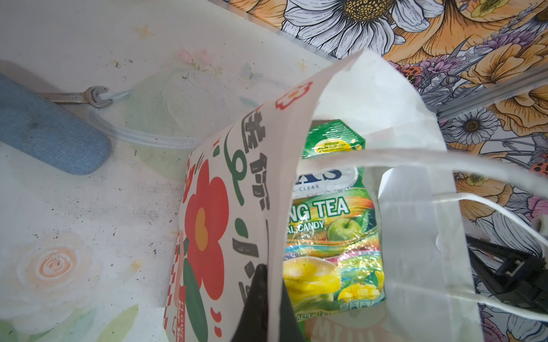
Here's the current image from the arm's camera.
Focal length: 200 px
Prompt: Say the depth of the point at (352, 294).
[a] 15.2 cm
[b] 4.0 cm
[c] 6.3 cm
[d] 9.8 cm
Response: a

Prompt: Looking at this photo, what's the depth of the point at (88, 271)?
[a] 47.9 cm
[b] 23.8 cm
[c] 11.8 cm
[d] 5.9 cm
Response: b

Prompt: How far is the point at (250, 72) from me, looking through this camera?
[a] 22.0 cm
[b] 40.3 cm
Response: b

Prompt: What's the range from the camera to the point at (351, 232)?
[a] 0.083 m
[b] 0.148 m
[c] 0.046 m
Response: b

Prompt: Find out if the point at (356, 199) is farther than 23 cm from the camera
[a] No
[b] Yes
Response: a

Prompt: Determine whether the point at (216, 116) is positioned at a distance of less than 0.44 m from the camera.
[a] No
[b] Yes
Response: b

